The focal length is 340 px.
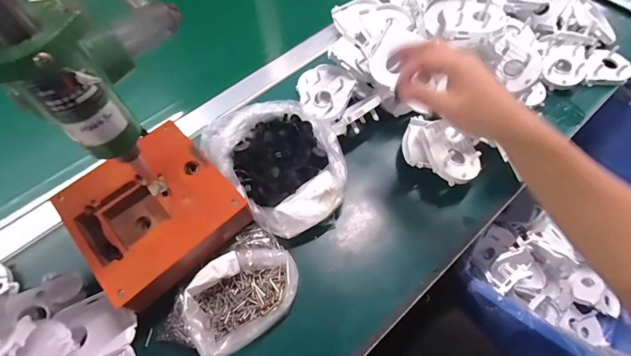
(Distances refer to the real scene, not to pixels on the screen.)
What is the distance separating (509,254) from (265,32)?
3.034 ft

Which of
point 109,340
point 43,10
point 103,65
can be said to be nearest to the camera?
point 43,10

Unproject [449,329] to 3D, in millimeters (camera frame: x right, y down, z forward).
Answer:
(203, 230, 512)

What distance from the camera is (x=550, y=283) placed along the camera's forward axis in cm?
64.4

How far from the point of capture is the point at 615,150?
74.8 cm

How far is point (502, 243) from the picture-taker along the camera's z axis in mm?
597

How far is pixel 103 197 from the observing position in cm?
35.8

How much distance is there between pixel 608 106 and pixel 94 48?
2.922 ft

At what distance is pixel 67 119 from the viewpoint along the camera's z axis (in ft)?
0.72

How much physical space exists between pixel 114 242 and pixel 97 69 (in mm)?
190

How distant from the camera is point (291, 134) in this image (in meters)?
0.43

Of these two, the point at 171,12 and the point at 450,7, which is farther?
the point at 450,7

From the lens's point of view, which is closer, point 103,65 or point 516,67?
point 103,65

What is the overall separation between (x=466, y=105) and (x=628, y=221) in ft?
0.54

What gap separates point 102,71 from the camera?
0.753ft

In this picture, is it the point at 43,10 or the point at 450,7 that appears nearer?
the point at 43,10

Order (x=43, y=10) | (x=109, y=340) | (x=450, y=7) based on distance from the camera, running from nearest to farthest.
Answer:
(x=43, y=10) → (x=109, y=340) → (x=450, y=7)

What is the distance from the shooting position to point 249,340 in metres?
0.34

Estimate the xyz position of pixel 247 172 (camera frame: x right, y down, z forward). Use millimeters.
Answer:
(-83, -6, 412)

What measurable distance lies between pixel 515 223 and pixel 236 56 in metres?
0.94

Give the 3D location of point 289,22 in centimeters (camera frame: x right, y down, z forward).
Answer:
(-8.2, -49.8, 107.8)

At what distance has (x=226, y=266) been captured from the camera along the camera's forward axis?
358mm

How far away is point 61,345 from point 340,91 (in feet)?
1.34
